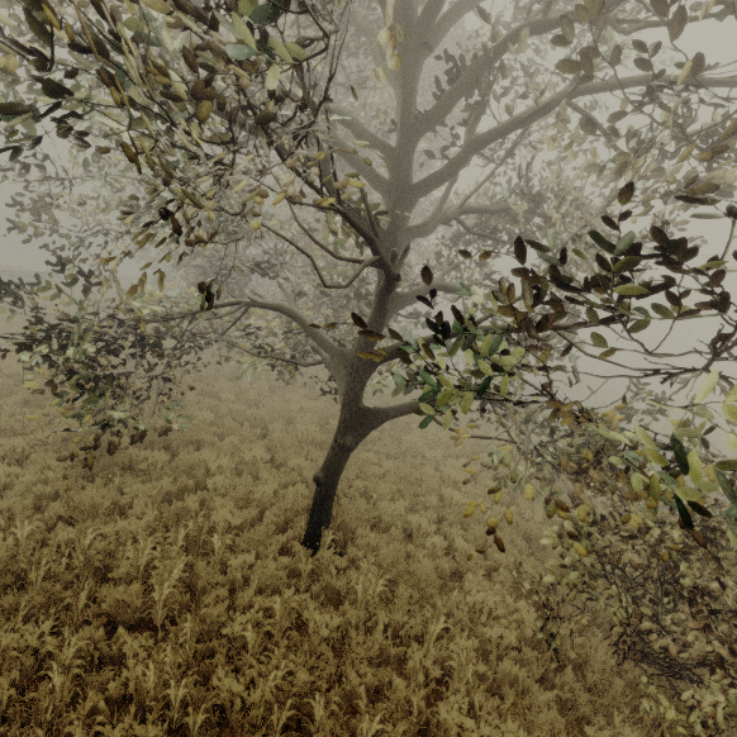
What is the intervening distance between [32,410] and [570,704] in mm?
12555

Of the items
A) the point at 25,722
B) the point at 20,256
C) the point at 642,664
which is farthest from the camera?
the point at 20,256

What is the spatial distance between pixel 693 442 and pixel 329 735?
4.79 metres

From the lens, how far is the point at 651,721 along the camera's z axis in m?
5.18

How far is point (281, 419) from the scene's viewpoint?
12.5m

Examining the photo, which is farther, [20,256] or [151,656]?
[20,256]

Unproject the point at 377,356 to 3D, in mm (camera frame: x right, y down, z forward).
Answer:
(90, -102, 3575)

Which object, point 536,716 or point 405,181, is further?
point 405,181

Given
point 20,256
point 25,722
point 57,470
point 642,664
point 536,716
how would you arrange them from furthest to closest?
point 20,256 > point 57,470 > point 642,664 > point 536,716 > point 25,722

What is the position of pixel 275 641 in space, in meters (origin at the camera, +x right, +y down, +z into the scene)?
(-1.22, 3.62, 5.34)

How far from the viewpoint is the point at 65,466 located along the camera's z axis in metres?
8.11

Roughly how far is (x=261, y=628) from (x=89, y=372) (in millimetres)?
4590

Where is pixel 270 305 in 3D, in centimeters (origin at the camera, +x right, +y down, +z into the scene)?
(-172, -110, 722)

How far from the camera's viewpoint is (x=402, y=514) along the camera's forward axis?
8702mm

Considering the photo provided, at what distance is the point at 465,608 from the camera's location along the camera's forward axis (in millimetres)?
6255

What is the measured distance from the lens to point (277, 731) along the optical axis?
4.11 m

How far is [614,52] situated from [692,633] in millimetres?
5877

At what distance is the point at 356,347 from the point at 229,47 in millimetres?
4752

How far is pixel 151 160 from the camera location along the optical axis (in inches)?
82.6

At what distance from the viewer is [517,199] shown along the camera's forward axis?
7375mm

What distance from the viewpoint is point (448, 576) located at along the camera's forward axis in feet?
23.9

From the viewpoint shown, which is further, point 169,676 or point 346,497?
point 346,497
